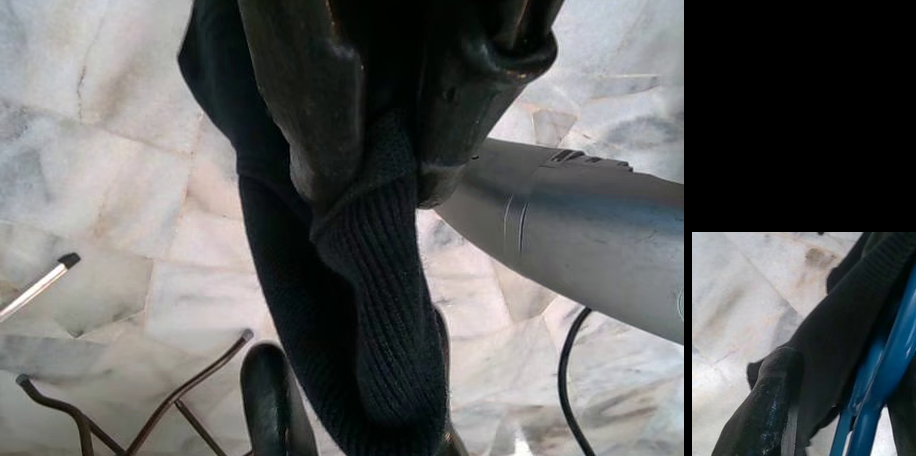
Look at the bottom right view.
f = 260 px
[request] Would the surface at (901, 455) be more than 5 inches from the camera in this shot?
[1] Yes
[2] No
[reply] [2] No
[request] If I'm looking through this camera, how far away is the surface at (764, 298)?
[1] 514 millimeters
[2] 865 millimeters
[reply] [2] 865 millimeters
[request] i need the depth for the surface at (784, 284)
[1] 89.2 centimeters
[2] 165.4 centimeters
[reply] [1] 89.2 centimeters
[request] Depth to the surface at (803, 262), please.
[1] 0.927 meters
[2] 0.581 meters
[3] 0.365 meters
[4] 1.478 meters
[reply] [1] 0.927 meters
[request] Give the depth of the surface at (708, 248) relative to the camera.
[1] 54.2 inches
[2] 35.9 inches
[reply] [2] 35.9 inches
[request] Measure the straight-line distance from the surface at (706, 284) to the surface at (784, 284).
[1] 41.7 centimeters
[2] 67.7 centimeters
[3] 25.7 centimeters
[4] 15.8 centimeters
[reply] [3] 25.7 centimeters
